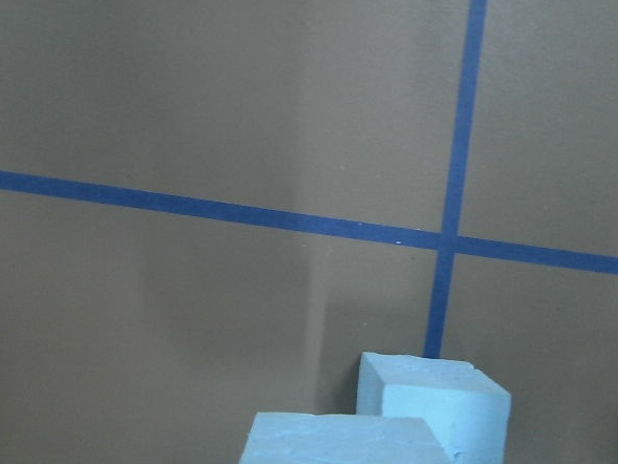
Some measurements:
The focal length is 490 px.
Q1. Depth of the spot at (307, 216) from the viewer?
A1. 27.4 centimetres, roughly.

Q2. What's the straight distance from the spot at (307, 216) over to the spot at (523, 131)?
A2. My estimate is 13.3 centimetres.

Q3. For the log: distance between the spot at (5, 353) and the spot at (577, 174)?
A3. It comes to 33.7 centimetres.

Q4. At what distance from the camera does the spot at (456, 293) appear?
A4. The depth is 28.0 centimetres.

Q5. Less than 14 centimetres between the lens and the spot at (325, 167)? True or false?
A5. false

Q6. Could you work out the distance between the spot at (325, 167) and the spot at (456, 293)?
A6. ~10.4 centimetres

